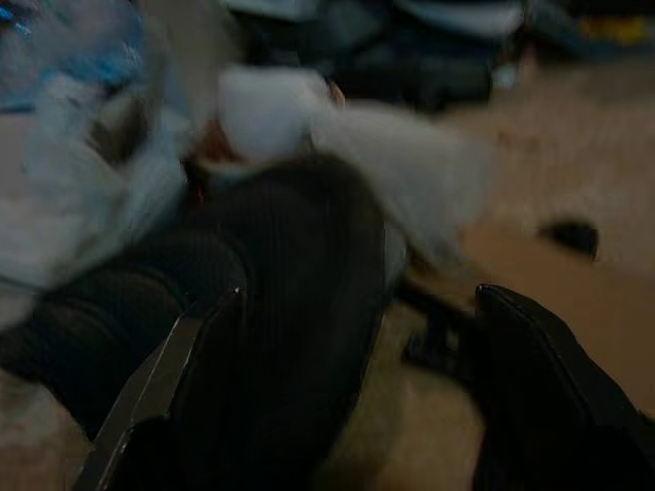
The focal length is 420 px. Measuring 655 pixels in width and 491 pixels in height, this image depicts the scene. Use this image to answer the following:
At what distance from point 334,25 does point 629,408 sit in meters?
0.218

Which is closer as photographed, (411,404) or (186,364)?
(186,364)

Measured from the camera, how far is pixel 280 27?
228mm

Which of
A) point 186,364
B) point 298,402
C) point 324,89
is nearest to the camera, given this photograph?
point 186,364

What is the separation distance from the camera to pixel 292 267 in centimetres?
10.6

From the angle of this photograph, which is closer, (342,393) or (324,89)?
(342,393)

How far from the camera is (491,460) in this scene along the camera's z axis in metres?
0.097

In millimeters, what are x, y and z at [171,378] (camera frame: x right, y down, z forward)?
(-26, 23, 70)

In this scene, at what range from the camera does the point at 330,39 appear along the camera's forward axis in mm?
226

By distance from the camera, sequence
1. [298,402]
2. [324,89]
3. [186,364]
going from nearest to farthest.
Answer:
[186,364]
[298,402]
[324,89]

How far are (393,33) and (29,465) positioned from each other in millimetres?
240

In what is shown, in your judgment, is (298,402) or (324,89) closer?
(298,402)

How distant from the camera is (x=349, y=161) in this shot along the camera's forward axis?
13.1cm

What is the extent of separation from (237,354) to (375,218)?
5.0 cm

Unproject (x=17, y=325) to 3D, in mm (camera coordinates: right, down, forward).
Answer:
(-74, 21, 99)

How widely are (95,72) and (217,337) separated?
0.822 ft

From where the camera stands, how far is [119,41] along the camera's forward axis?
0.871 ft

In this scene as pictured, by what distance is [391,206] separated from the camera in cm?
12.0

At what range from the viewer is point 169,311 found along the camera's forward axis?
102 millimetres

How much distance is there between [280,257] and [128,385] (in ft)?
0.158

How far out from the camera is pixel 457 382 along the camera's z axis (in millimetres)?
111

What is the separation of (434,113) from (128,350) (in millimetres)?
165

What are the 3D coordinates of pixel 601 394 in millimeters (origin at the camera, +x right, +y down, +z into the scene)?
(44, 25, 66)
